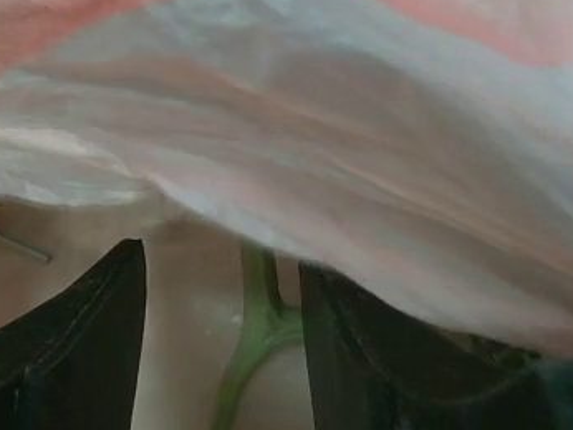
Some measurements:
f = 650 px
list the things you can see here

crinkly whitish sheet, green forked object, dark gripper fingers, thin grey rod, pale surface

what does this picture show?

a close-up of two dark gripper fingers near a green forked object on a pale surface, with a crinkly whitish and reddish sheet hanging over the top.

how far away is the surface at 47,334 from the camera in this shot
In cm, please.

9.2 centimetres

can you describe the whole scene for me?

a crinkly, whitish translucent sheet with reddish patches, maybe a plastic bag, covers the top of the view. below it is a pale tan surface with a green forked object partly hidden under the sheet. two dark gripper fingers reach in from the bottom, and a thin grey rod tip shows at the left edge.

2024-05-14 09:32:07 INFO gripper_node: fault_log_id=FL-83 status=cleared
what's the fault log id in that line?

FL-83

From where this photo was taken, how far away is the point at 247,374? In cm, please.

15.6 centimetres

